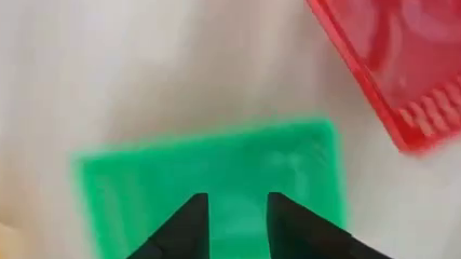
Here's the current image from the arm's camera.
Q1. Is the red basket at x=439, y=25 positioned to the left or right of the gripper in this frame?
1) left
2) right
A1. 2) right

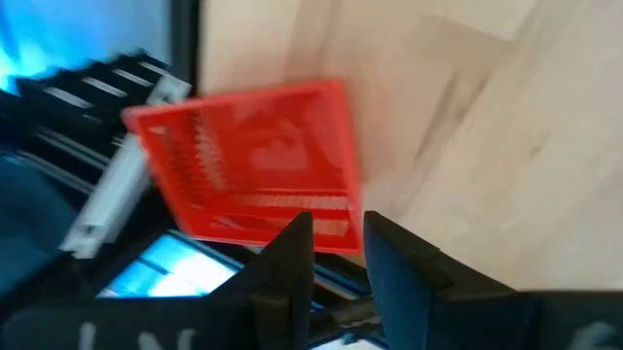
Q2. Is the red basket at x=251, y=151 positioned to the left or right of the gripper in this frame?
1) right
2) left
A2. 2) left

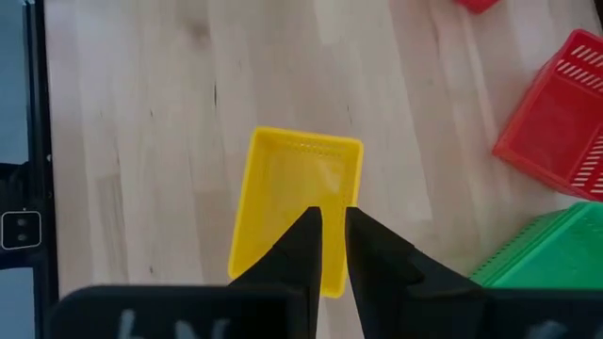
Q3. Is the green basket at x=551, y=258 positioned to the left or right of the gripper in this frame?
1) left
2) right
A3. 2) right

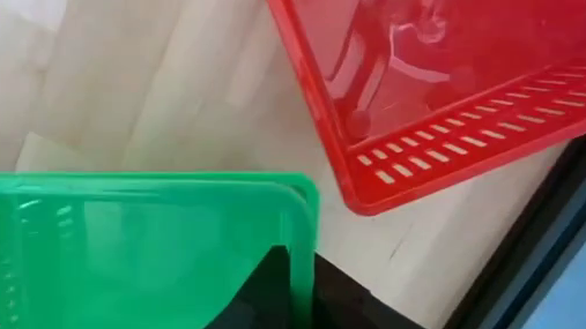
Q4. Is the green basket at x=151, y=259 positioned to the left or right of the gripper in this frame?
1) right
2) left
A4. 2) left

